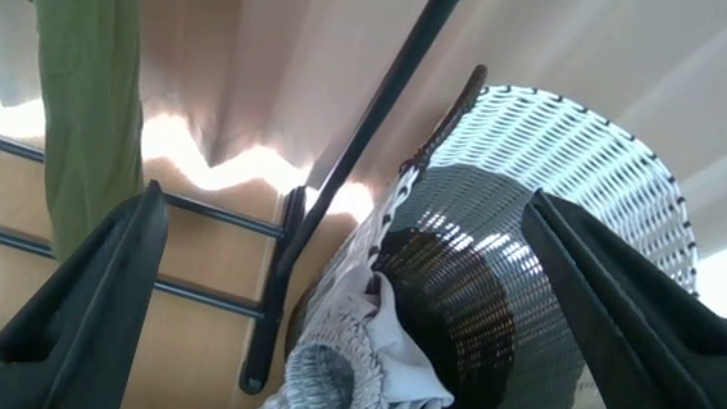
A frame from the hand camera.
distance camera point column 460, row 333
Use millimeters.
907 millimetres

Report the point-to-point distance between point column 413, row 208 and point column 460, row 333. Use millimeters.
266 millimetres

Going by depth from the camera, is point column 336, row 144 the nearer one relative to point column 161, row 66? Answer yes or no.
no

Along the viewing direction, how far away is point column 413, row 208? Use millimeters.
808 millimetres

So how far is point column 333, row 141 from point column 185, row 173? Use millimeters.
269 millimetres

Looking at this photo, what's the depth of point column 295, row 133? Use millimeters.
889 millimetres

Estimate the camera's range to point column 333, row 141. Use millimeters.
897 millimetres

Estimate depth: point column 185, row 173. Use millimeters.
846 millimetres

